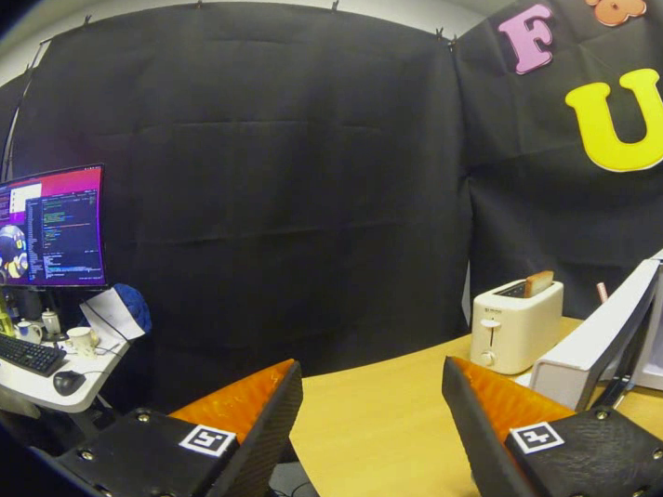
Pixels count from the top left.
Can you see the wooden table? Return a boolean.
true
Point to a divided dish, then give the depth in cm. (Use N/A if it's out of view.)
N/A
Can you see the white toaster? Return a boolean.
true
